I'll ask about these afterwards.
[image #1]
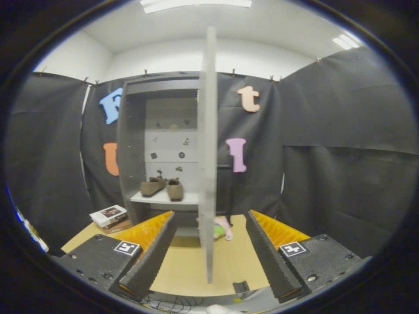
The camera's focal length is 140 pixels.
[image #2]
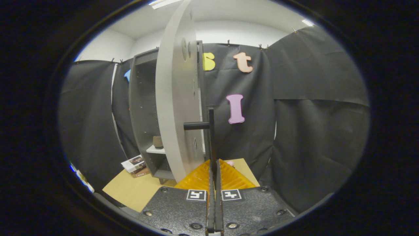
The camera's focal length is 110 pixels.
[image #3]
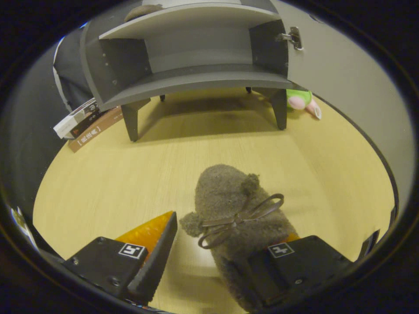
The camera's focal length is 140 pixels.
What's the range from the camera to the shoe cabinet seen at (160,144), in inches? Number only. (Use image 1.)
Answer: 31.9
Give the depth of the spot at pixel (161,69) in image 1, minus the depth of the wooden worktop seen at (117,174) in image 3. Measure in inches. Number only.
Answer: 30.8
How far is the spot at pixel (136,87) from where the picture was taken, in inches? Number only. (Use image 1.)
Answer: 19.7
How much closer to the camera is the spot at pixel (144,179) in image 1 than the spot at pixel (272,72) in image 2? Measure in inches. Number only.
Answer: 5.1
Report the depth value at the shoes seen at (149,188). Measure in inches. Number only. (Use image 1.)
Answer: 24.3
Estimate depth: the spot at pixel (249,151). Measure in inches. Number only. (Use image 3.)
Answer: 10.0
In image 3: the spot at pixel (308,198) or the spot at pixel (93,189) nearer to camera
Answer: spot at pixel (308,198)
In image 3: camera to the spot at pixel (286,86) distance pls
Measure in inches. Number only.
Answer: 8.1
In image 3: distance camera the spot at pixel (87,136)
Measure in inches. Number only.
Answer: 13.5
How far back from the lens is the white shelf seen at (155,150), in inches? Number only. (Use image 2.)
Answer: 20.1
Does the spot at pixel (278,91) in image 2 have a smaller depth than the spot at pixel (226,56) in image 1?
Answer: Yes.
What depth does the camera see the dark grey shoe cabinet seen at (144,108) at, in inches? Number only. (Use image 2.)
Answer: 20.8
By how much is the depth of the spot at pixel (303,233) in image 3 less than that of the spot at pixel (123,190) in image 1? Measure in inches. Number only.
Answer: 16.1
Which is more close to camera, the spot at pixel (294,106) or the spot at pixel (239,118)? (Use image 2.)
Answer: spot at pixel (294,106)
